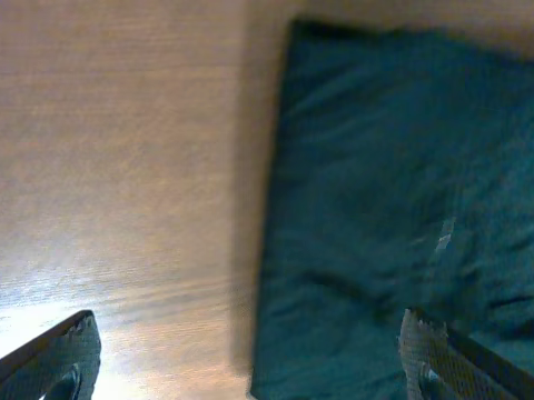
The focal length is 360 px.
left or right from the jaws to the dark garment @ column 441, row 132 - Right.
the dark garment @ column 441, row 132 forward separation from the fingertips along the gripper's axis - 0.208 m.
